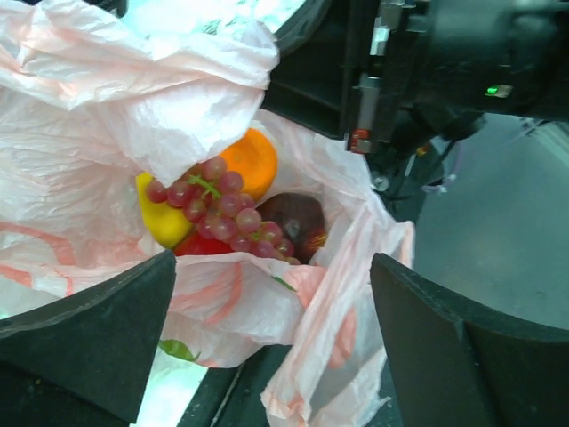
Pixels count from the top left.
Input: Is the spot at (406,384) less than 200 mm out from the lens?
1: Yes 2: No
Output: 1
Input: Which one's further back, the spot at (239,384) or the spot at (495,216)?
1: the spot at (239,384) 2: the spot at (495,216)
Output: 2
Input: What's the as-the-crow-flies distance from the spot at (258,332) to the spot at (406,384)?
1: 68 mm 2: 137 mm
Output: 2
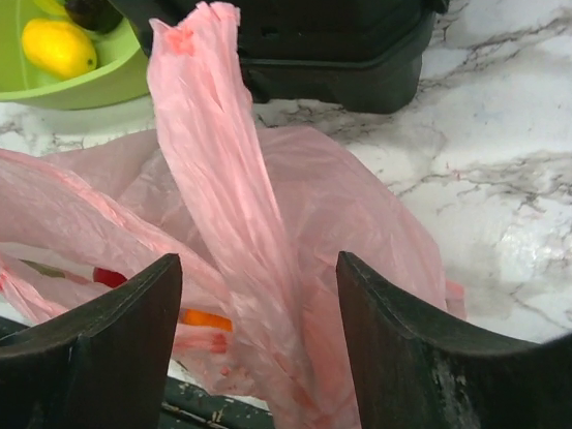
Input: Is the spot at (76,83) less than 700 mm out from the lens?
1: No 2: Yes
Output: 2
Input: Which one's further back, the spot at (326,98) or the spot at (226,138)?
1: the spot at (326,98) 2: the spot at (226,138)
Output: 1
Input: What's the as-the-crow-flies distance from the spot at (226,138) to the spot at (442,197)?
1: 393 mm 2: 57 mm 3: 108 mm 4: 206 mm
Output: 4
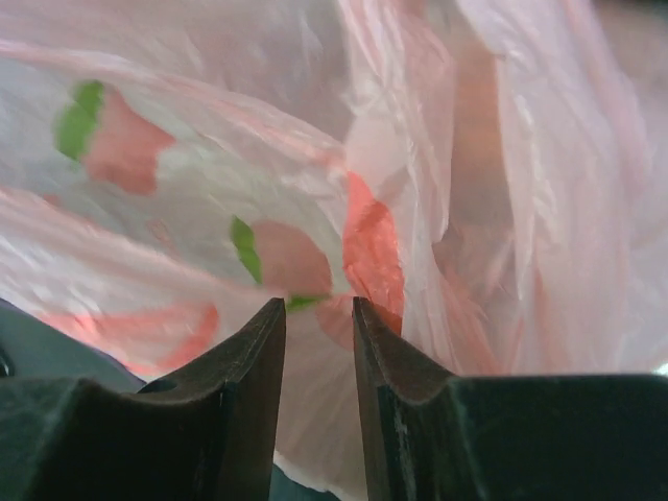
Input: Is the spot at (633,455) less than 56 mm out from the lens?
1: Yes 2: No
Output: 1
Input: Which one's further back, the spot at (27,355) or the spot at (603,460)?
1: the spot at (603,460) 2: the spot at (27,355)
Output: 2
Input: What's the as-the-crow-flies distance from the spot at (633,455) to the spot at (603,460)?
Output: 2 mm
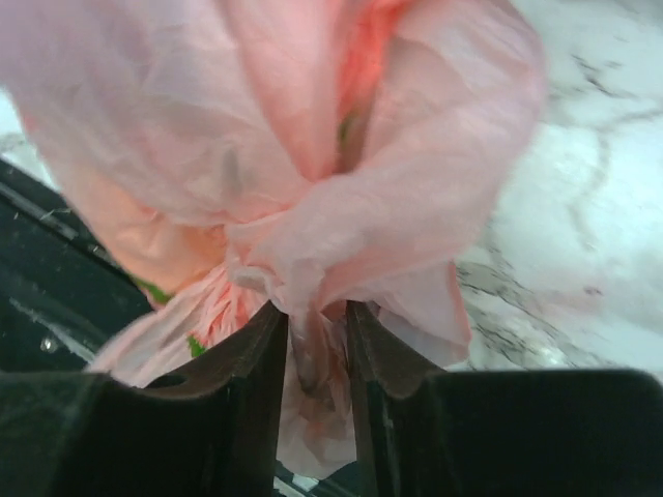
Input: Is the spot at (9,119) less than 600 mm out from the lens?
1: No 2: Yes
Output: 2
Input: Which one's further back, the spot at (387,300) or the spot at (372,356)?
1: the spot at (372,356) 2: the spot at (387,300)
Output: 2
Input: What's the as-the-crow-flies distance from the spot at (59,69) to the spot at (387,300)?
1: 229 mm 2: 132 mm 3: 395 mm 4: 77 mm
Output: 2
